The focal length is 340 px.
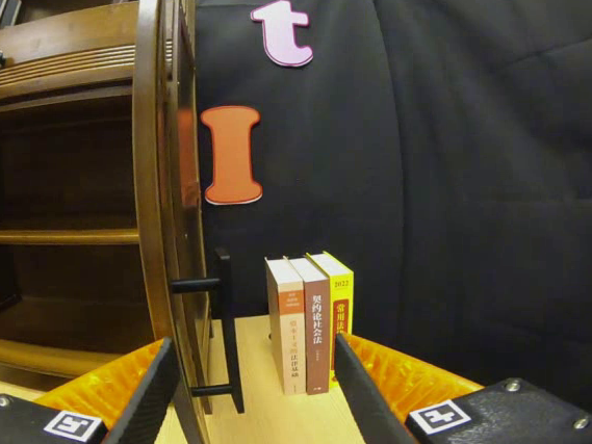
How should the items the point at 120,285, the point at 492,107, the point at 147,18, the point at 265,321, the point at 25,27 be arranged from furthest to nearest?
the point at 265,321 > the point at 120,285 > the point at 492,107 > the point at 25,27 > the point at 147,18

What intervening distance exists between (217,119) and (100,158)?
36.9 cm

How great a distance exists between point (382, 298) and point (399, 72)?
34.23 inches

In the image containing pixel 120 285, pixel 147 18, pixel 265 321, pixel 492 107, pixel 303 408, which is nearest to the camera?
pixel 147 18

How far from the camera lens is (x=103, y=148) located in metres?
0.70

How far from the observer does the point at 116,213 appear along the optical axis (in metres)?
0.67

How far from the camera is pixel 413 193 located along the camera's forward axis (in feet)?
3.40

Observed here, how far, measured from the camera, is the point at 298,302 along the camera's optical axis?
526 millimetres

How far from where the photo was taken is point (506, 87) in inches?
25.45

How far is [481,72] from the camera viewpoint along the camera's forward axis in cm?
70.5

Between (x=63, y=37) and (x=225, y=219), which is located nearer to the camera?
(x=63, y=37)

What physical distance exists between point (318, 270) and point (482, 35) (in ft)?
2.63

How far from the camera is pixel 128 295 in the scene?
2.649ft

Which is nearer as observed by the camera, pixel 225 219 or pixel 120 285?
pixel 120 285

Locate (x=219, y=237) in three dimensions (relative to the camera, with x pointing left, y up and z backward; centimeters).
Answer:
(22.8, -5.6, -97.5)

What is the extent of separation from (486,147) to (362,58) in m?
0.54

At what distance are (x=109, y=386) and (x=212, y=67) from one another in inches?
39.62

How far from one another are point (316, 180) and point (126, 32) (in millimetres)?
742

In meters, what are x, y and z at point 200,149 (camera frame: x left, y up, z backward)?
(0.277, 0.239, -0.914)

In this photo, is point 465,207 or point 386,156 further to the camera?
point 386,156

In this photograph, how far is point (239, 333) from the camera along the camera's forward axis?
0.88 m

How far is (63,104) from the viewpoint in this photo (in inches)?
14.69

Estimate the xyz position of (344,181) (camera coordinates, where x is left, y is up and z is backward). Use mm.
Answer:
(-154, 140, -1021)
